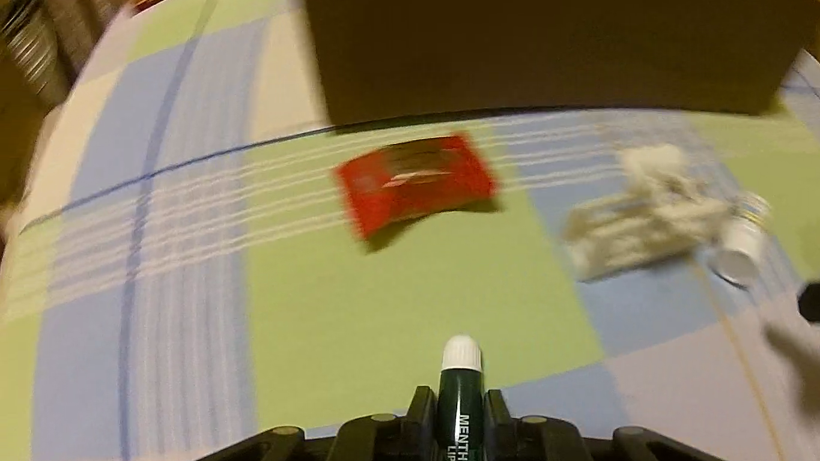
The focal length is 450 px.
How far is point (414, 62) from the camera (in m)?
0.21
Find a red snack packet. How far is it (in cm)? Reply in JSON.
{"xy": [417, 178], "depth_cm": 19.8}
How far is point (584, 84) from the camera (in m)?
0.24
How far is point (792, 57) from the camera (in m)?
0.22
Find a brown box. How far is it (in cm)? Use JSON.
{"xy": [428, 18], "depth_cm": 18.9}
